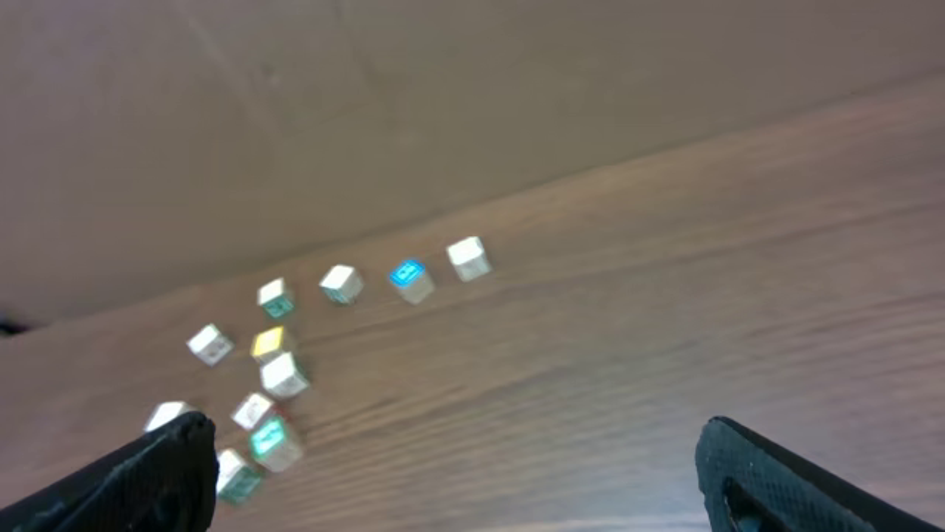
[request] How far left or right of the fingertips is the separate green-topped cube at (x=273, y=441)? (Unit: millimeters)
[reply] 169 millimetres to the left
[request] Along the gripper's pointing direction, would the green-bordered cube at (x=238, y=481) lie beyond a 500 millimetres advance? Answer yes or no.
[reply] no
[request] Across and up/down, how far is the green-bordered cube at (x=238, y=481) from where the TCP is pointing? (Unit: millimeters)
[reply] 198 millimetres to the left, 265 millimetres down
